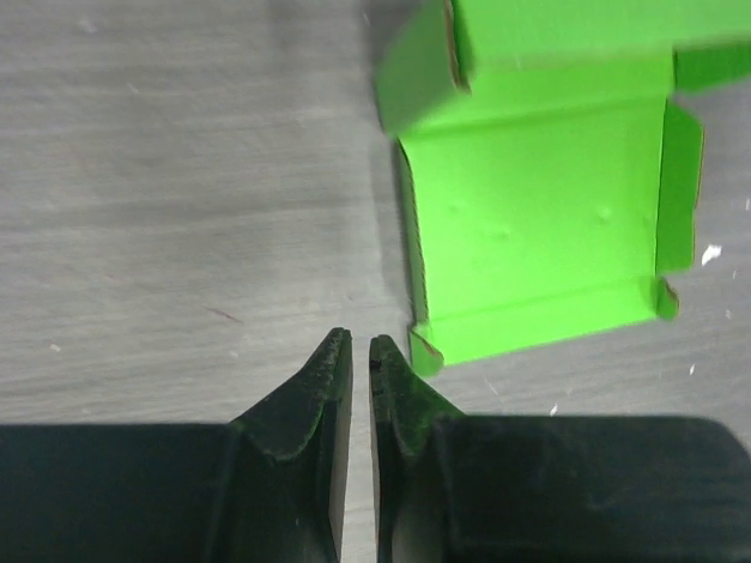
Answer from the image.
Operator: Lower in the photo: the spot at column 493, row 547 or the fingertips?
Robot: the spot at column 493, row 547
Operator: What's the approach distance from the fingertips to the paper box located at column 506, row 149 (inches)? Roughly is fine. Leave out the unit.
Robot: 3
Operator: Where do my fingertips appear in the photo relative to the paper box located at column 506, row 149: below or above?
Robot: below
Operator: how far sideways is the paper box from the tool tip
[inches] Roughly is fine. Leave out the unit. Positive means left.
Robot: -2
